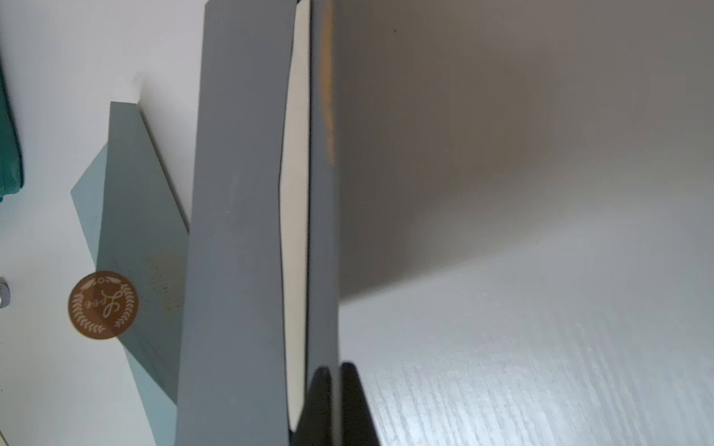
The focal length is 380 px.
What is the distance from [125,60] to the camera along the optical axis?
23.7cm

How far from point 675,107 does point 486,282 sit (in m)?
0.08

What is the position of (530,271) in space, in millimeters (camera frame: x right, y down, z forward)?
(64, 16, 149)

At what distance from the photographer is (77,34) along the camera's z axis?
260mm

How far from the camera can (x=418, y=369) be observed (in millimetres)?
175

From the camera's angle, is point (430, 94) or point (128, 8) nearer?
point (430, 94)

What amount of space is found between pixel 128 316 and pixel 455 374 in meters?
0.15

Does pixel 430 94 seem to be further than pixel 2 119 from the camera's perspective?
No

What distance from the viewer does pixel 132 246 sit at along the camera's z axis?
0.646ft

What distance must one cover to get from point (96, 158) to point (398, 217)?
23.2cm

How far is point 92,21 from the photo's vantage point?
25.0 centimetres

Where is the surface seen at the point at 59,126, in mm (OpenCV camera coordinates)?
(-240, -72, 285)

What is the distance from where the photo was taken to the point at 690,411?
0.14 m

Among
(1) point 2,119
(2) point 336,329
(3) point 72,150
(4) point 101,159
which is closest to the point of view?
(2) point 336,329

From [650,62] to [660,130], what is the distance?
2.0cm

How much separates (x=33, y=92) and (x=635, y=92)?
0.41 m

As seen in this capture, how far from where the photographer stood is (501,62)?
14.1 centimetres

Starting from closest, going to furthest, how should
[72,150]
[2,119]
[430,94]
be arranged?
[430,94]
[72,150]
[2,119]

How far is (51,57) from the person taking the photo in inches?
11.03

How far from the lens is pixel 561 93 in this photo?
0.442 ft

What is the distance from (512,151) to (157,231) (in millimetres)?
186

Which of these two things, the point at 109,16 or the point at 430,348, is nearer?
the point at 430,348

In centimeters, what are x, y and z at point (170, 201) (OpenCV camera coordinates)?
(-11.4, -1.2, 22.5)
